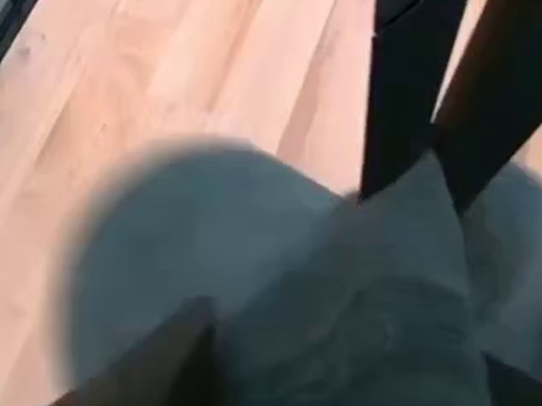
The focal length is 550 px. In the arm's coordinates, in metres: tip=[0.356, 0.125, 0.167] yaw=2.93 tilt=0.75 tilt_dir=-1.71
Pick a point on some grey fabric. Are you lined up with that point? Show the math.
Grey fabric: pixel (367, 343)
Where the gripper would land if lowered straight down: (296, 319)
Gap right in the picture ≈ 0.008 m
Gap up in the picture ≈ -0.010 m
Picture right, in the arm's axes = (cos(yaw), sin(yaw)) = (cos(2.93), sin(2.93)) = (-0.978, 0.210)
Picture up, in the arm's axes = (-sin(yaw), cos(yaw)) = (-0.210, -0.978)
Move = gap right × picture right + gap up × picture up = 0.008 × (-0.978, 0.210) + (-0.010) × (-0.210, -0.978) = (-0.006, 0.011) m
Goal = tip + move = (0.356, 0.125) + (-0.006, 0.011) = (0.350, 0.136) m
Distance to move = √((-0.006)² + 0.011²) = 0.013 m
Lined up (within 0.02 m)? 0.013 < 0.02, so yes
